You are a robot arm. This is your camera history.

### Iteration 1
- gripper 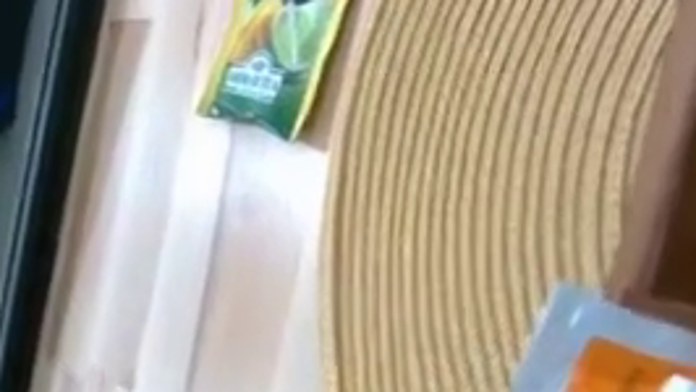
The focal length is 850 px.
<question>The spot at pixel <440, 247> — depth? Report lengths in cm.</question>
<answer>24.9 cm</answer>
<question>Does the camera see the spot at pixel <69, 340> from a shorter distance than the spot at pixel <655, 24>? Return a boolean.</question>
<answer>False</answer>
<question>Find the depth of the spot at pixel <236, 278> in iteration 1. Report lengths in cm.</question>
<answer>31.6 cm</answer>
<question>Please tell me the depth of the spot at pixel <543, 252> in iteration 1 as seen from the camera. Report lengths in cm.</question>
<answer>22.6 cm</answer>

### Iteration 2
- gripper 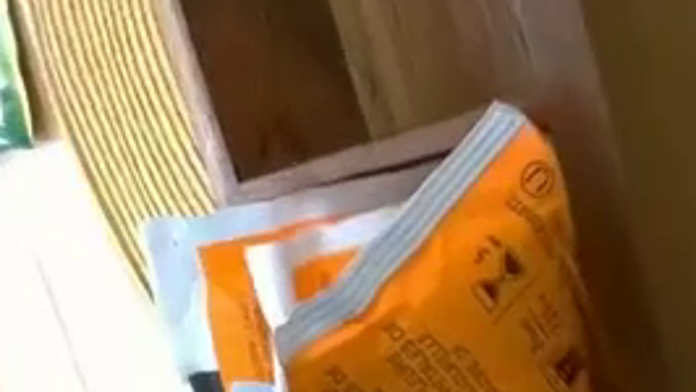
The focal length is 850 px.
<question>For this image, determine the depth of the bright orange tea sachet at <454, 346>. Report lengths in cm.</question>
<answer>11.3 cm</answer>
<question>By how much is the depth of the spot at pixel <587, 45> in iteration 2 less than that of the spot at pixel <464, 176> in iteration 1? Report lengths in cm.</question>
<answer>13.5 cm</answer>

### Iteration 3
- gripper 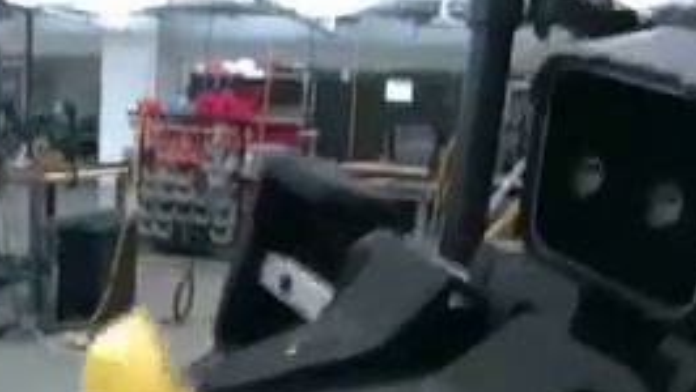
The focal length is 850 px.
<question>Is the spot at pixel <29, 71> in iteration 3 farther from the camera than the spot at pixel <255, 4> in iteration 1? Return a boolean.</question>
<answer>True</answer>

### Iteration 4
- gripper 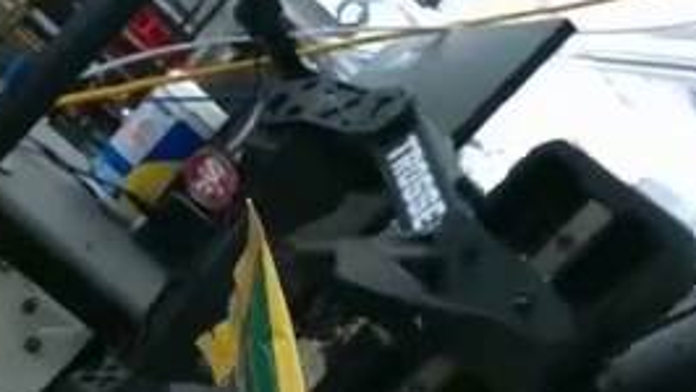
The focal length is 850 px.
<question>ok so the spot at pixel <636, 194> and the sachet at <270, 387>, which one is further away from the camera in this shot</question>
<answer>The spot at pixel <636, 194></answer>
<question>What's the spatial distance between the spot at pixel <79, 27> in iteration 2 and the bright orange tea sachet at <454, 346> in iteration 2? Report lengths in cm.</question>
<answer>19.5 cm</answer>
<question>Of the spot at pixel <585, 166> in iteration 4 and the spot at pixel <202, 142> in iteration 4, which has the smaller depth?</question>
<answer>The spot at pixel <585, 166> in iteration 4</answer>
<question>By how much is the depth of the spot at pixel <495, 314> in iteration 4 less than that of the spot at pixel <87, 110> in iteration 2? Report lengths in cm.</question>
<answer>3.9 cm</answer>
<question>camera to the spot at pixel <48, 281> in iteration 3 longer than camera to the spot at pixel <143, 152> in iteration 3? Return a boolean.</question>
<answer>False</answer>
